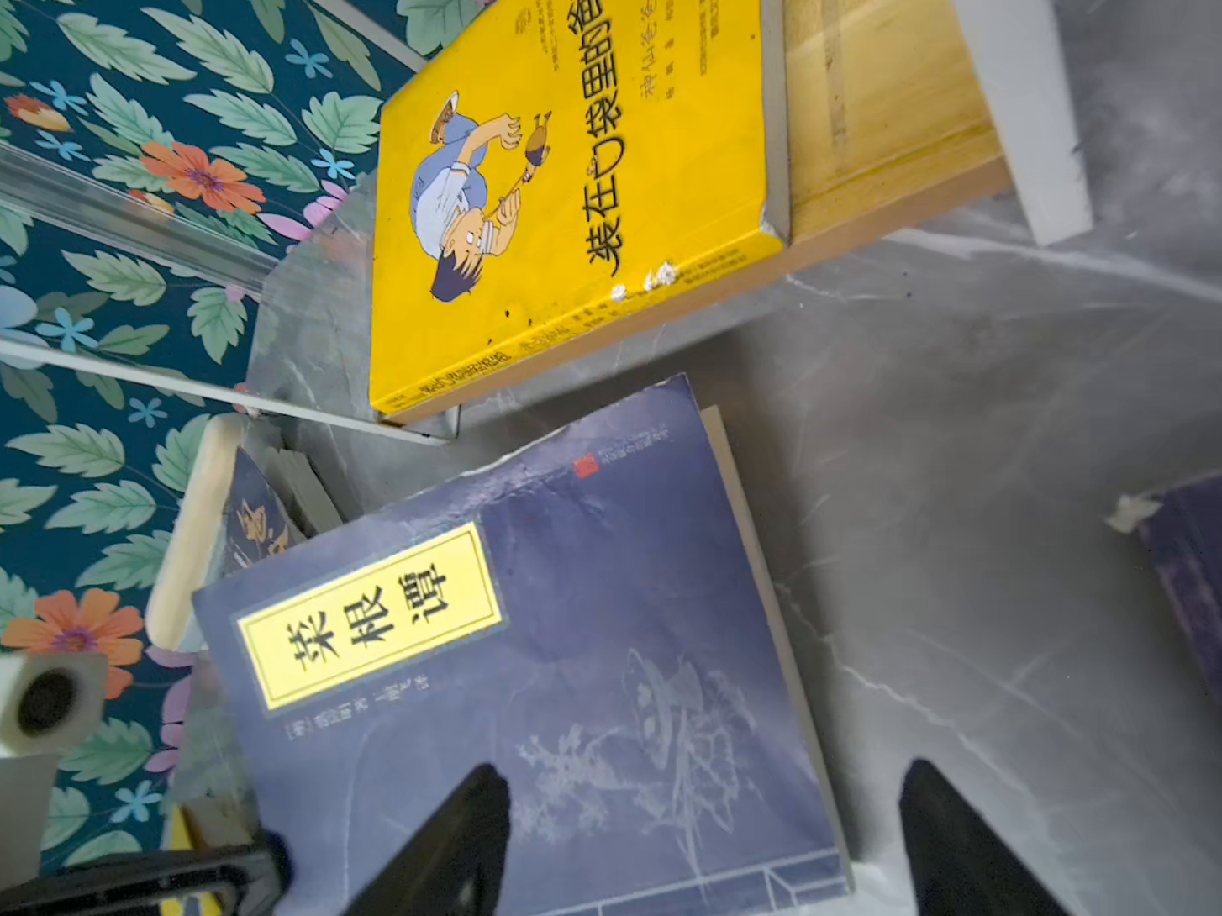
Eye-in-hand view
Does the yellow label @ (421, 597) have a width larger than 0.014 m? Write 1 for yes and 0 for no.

1

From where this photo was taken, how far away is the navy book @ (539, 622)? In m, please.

~0.171 m

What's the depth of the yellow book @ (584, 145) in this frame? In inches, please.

~7.5 in

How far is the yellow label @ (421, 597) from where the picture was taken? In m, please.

~0.180 m

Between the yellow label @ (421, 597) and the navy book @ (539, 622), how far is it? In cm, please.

~4.2 cm

